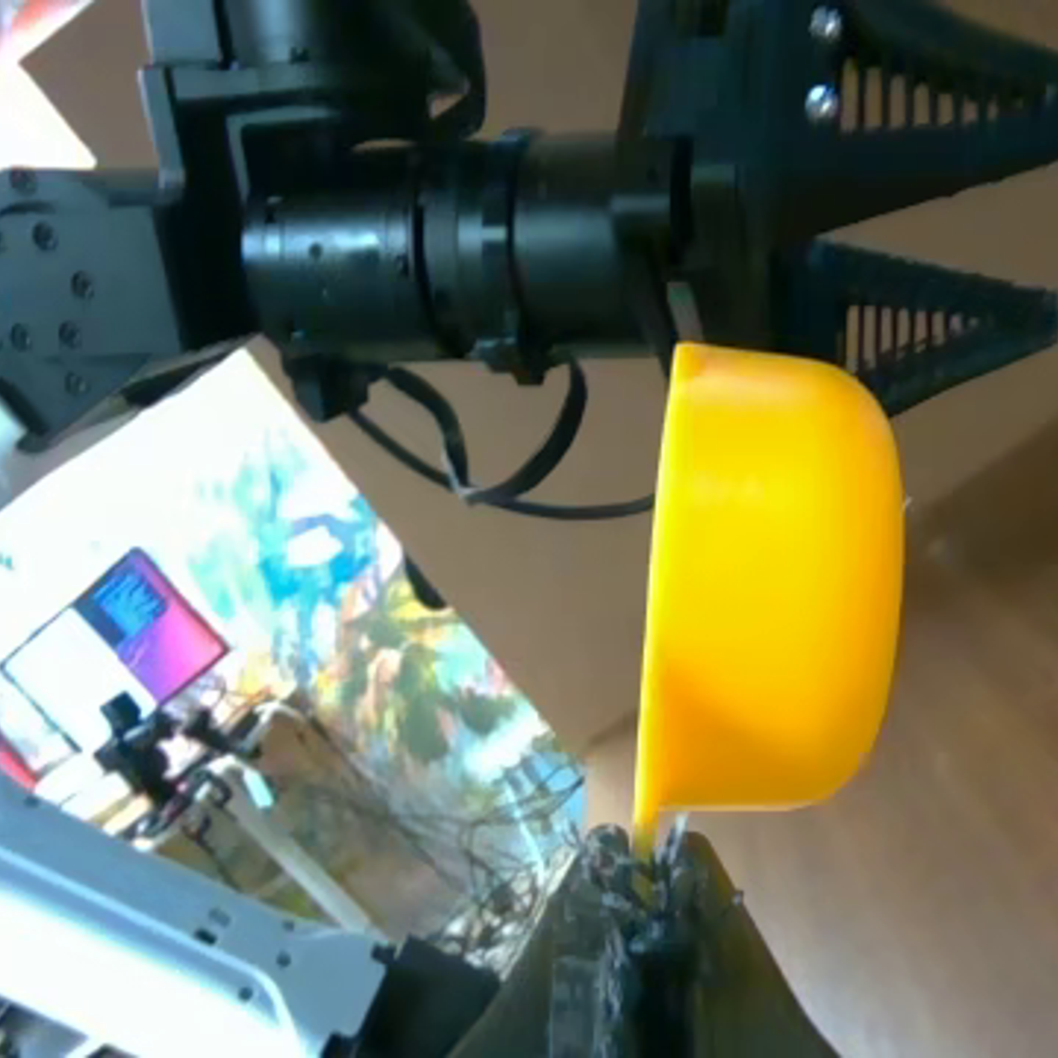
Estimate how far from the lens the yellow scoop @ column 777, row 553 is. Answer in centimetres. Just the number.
10.5
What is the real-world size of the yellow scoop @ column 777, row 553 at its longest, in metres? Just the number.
0.053
